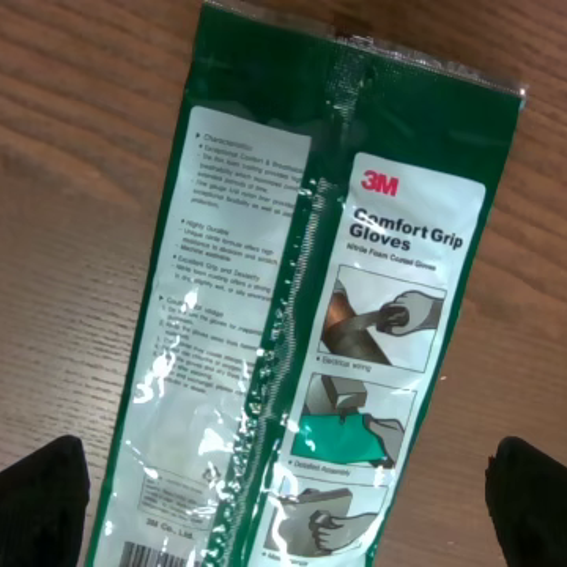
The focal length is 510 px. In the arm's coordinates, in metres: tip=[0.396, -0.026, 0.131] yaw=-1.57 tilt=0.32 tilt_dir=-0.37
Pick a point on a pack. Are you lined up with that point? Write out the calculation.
Pack: at (344, 134)
Spot straight below the gripper: (250, 318)
Offset right in the picture: about 0.039 m
Offset up in the picture: about 0.076 m
Picture right, in the arm's axes = (cos(yaw), sin(yaw)) = (cos(-1.57), sin(-1.57)) = (0.001, -1.000)
Picture up, in the arm's axes = (-sin(yaw), cos(yaw)) = (1.000, 0.001)
Move = offset right * picture right + offset up * picture up = 0.039 * (0.001, -1.000) + 0.076 * (1.000, 0.001) = (0.076, -0.039) m
Target = tip + move = (0.396, -0.026) + (0.076, -0.039) = (0.472, -0.065) m
Length of the move = sqrt(0.076^2 + (-0.039)^2) = 0.085 m
Lined up (within 0.02 m)? 0.085 >= 0.02, so no
